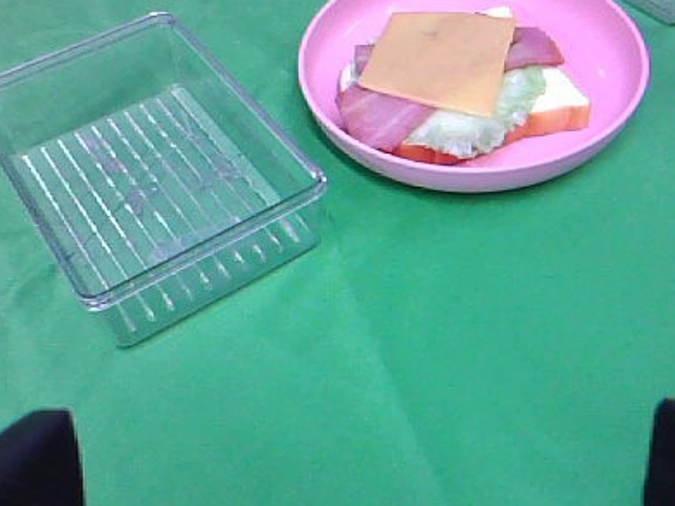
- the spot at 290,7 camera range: 61.2 cm
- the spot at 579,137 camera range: 49.8 cm
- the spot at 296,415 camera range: 40.2 cm
